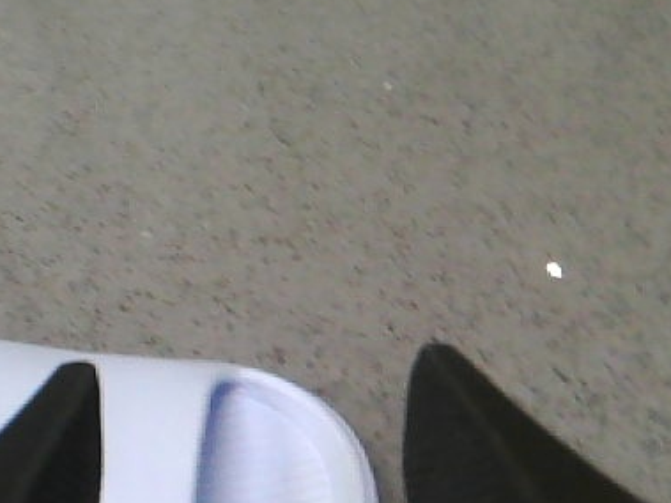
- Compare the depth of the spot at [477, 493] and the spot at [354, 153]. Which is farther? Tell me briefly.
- The spot at [354, 153], I'd say.
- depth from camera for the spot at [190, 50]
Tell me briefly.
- 47.7 cm or so.
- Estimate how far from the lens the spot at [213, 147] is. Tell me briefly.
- Around 41.2 cm.
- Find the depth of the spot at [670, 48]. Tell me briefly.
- Maybe 43.9 cm.
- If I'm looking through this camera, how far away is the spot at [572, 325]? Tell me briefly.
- Roughly 32.3 cm from the viewpoint.
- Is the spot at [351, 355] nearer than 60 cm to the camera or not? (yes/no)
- yes
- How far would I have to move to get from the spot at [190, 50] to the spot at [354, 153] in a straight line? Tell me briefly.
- It's about 13.6 cm.
